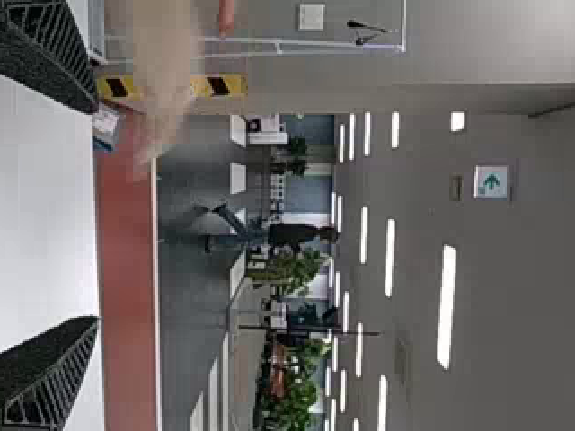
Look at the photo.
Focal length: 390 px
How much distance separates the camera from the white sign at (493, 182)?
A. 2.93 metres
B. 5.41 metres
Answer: A
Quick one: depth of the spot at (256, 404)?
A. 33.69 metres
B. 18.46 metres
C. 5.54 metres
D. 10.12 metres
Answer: D
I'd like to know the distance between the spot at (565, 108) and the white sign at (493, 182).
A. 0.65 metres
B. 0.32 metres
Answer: A
